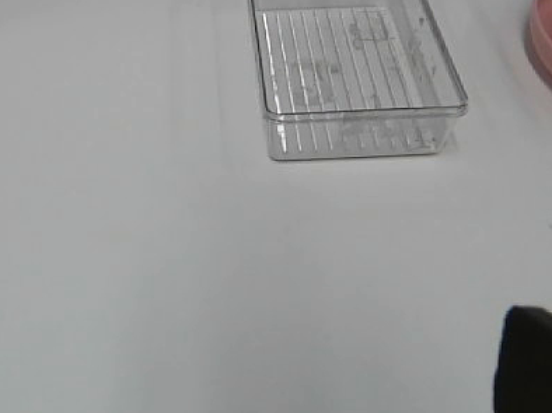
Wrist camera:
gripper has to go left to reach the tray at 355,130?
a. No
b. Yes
a
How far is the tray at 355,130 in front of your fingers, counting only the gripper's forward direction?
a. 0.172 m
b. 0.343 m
b
